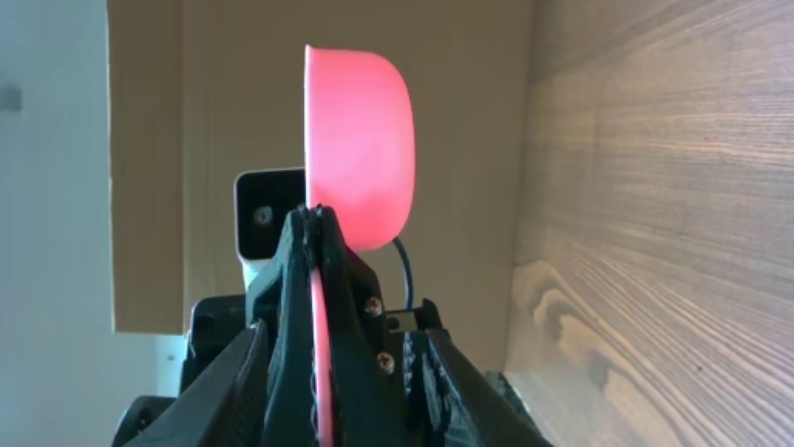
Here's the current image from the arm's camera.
Q1. To center the gripper's aim on the pink scoop at (357, 101), which vertical direction in the camera picture?
A1. In the camera picture, the jaws need to travel toward the pink scoop at (357, 101) by going up.

Q2. What is the depth value of the pink scoop at (357, 101)?
A2. The pink scoop at (357, 101) has a depth from the camera of 6.0 in.

